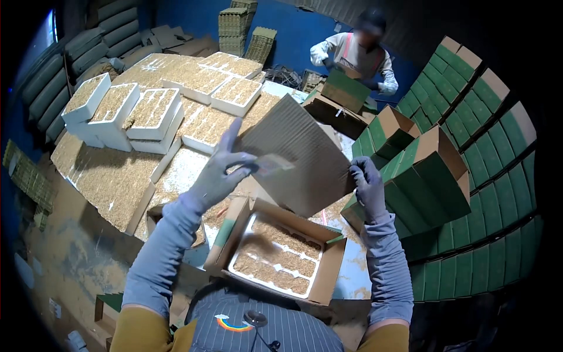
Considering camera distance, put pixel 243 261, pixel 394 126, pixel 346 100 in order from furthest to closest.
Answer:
pixel 346 100, pixel 394 126, pixel 243 261

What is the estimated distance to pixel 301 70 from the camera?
2577mm

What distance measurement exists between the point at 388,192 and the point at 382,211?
0.28m

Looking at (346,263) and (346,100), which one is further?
(346,100)

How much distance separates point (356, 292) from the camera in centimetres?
59.1

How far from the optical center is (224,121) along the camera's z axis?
80.3 centimetres

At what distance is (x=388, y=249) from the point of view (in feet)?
0.91

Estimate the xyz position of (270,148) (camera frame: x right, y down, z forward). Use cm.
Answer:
(-0.6, -4.9, 34.6)

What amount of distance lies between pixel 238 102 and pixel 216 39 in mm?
2648

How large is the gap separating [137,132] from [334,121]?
3.183ft

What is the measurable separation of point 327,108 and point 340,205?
522 millimetres

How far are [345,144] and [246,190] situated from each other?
0.66m

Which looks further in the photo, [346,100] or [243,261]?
[346,100]

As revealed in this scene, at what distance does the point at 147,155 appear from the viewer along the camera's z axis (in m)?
0.62

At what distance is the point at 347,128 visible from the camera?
0.94 meters

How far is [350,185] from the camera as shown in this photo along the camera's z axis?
36.1 centimetres

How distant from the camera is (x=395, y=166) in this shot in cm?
51.1

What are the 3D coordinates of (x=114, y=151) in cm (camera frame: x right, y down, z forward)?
(-73.1, -10.0, 57.7)

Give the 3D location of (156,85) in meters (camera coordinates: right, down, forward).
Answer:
(-0.741, -0.552, 0.856)

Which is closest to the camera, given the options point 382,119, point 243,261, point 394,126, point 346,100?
point 243,261

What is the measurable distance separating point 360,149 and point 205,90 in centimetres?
87.7

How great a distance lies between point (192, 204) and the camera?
0.887 ft
